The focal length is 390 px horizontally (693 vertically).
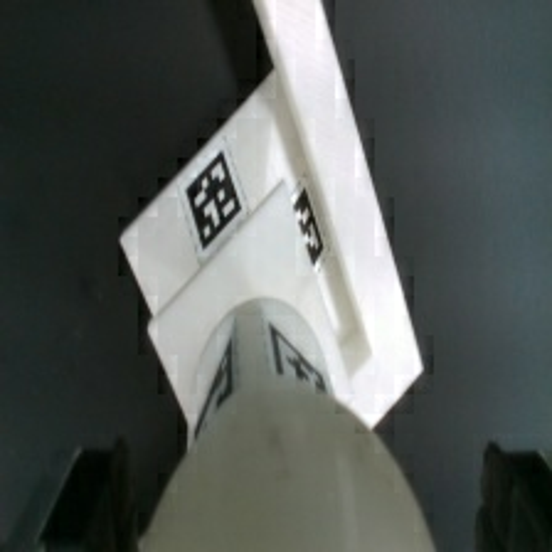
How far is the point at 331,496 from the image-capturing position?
0.186ft

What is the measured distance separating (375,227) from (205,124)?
0.085 meters

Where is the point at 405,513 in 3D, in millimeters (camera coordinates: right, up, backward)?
(20, -22, -63)

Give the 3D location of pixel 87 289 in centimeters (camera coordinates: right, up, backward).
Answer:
(-9.4, -0.5, -19.1)

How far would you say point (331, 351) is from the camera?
0.481 feet

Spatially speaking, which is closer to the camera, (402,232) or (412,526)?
(412,526)

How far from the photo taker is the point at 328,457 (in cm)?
6.1

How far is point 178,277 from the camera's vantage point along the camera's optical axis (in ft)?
0.579

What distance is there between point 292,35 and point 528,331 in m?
0.179

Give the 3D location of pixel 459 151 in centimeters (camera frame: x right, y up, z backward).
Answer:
(9.6, 3.6, -20.9)

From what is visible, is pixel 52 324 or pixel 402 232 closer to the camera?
pixel 52 324

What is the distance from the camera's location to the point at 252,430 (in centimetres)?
6.7

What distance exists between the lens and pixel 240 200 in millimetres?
172

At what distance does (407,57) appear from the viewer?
0.197 m

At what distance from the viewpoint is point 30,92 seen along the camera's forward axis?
0.173m

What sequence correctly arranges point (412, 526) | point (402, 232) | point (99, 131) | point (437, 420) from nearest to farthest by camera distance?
point (412, 526) → point (99, 131) → point (402, 232) → point (437, 420)

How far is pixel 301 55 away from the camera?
0.521 feet

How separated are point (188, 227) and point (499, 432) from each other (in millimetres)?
200

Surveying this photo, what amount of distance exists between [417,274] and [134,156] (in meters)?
0.152

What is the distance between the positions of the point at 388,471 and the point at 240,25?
5.81 inches

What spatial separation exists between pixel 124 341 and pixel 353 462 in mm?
162

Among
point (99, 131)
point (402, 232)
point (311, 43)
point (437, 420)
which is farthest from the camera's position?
point (437, 420)
